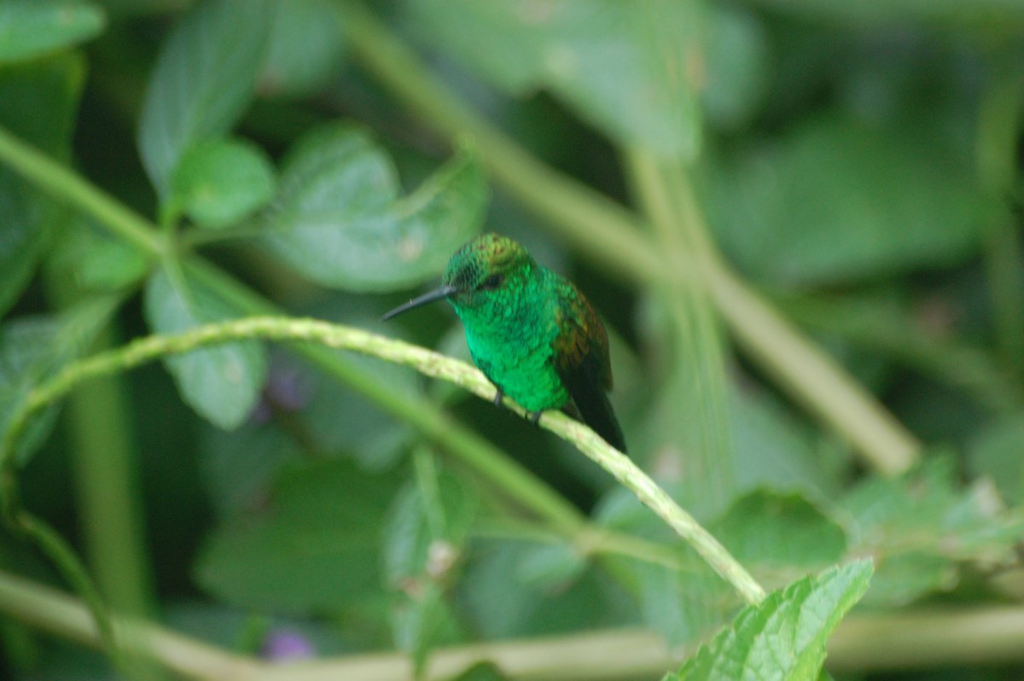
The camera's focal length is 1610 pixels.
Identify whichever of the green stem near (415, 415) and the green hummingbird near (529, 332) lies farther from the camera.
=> The green stem
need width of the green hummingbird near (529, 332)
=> ~1.1 in
